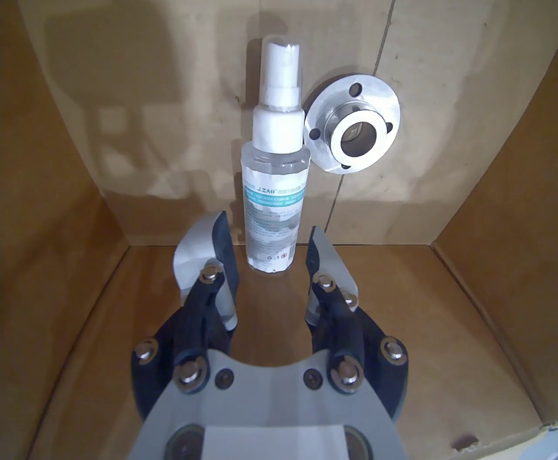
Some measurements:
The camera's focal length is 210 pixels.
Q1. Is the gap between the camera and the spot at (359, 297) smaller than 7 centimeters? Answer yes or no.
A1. No

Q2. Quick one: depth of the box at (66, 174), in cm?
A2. About 11.8 centimeters

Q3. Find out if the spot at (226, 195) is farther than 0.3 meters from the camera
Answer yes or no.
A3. No

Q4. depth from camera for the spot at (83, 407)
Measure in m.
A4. About 0.098 meters

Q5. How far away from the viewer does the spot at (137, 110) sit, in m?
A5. About 0.115 meters

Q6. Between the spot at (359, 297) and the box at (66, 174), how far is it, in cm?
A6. About 21.3 centimeters

